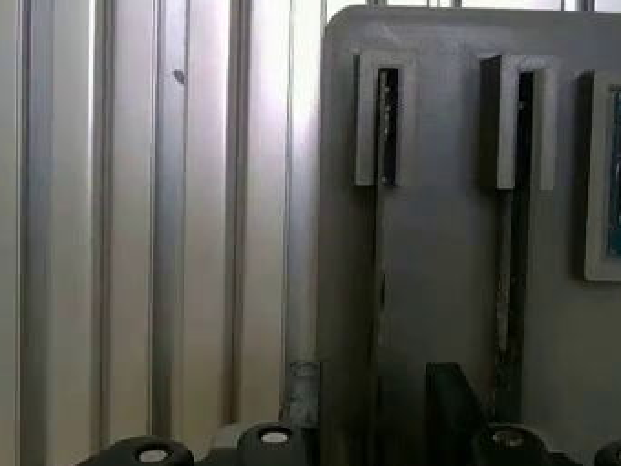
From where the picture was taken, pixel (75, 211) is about 217 mm away.
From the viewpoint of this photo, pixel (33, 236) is 220 mm away.
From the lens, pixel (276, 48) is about 210 mm away.
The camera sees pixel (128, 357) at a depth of 223 mm.
